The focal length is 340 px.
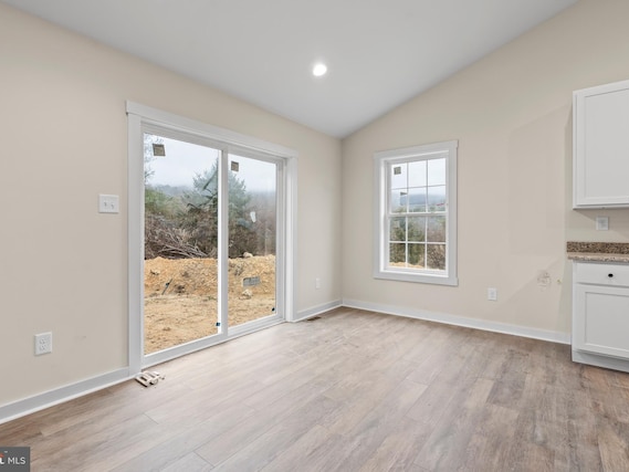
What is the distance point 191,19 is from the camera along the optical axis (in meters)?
2.36

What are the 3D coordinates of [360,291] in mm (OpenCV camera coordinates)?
(635, 761, 4675)

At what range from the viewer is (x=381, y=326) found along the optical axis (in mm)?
3828

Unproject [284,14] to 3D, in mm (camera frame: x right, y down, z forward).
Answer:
(-226, -1665, 2551)

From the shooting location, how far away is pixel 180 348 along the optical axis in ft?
9.55

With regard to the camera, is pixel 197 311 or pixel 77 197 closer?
pixel 77 197

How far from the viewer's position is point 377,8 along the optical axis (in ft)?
8.90

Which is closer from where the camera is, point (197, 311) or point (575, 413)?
point (575, 413)

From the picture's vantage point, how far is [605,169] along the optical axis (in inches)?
112

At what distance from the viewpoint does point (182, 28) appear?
241 cm

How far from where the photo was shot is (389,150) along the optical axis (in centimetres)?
437

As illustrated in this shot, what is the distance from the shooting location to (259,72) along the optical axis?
306 cm

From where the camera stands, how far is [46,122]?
2084mm

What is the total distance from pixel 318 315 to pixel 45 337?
9.31 ft

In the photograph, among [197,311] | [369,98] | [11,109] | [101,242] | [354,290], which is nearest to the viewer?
[11,109]

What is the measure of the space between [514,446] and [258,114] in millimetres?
3382

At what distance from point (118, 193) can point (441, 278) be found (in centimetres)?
340

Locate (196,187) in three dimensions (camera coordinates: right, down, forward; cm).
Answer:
(-108, -44, 307)

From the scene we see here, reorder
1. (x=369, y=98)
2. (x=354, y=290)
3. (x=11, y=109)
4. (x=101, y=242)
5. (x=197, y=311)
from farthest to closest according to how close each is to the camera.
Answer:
(x=354, y=290)
(x=369, y=98)
(x=197, y=311)
(x=101, y=242)
(x=11, y=109)

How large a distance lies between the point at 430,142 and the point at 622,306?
2.39 m

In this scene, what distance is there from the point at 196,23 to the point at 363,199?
2894mm

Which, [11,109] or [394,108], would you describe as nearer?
[11,109]

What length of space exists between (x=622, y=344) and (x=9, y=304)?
4225mm
